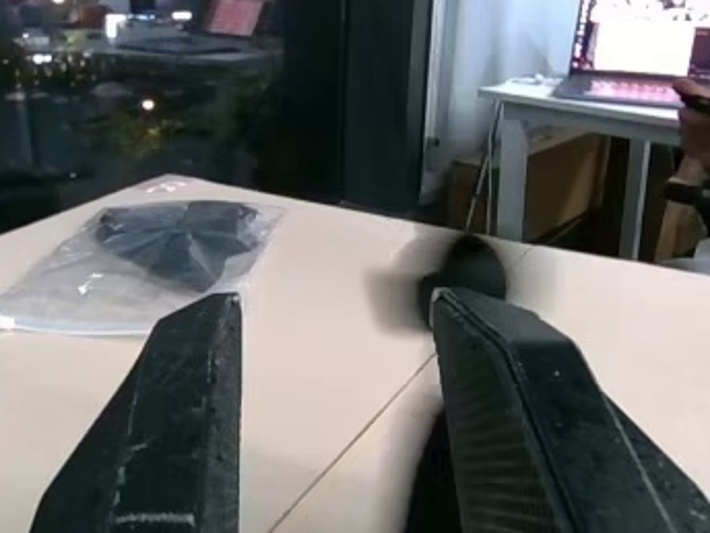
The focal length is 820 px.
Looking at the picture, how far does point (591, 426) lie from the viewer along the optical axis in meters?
0.071

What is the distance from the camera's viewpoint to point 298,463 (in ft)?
1.346

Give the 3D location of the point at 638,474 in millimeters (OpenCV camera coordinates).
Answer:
(22, 16, 68)

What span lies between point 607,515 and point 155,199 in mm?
739

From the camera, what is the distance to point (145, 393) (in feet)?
0.239

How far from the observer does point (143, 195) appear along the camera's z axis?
78.6cm

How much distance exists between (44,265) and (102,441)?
1.941 feet

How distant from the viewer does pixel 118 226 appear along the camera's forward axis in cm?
67.7

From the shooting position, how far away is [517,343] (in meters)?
0.079

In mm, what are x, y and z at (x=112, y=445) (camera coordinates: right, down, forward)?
(-20, 15, 67)

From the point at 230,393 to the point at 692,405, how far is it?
45.7 centimetres

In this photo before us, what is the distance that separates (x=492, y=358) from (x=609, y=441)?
0.013 metres

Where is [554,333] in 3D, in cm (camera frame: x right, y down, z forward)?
(1.9, 0.7, 8.2)

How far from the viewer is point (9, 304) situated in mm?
556

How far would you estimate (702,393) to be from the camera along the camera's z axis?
1.638 feet

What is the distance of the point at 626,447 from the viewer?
70 mm

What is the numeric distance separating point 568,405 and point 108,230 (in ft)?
2.124

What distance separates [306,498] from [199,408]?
0.329 m
